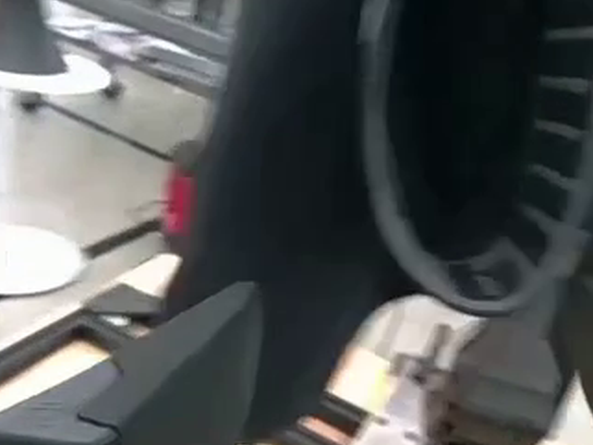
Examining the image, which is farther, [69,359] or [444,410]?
[69,359]

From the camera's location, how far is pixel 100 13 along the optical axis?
275.3cm

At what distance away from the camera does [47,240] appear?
218.2cm

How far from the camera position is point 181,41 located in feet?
8.768

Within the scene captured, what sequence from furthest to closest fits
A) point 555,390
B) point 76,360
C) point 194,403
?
point 76,360 → point 555,390 → point 194,403

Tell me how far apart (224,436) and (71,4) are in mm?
3021

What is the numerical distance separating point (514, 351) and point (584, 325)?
0.360 m

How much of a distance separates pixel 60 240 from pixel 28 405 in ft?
7.452

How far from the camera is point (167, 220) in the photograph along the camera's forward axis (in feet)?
7.625

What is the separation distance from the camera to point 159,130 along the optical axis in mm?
3457

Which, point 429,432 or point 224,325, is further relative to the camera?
point 429,432

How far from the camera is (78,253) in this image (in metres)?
2.142

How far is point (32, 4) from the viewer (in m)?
1.641

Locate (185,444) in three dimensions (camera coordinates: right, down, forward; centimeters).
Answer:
(-1.3, 2.7, 7.5)

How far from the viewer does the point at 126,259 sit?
7.211 ft

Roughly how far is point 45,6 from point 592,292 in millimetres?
1831

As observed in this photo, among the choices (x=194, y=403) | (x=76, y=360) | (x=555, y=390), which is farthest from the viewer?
(x=76, y=360)

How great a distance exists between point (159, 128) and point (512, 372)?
10.712 feet

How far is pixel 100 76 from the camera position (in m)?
1.849

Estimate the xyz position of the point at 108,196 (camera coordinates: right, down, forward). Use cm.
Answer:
(-78.0, -11.1, 261.4)

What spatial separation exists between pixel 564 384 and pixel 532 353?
33 mm

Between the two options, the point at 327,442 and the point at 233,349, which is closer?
the point at 233,349

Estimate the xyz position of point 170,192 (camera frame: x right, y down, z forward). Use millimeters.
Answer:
(-449, -109, 2243)
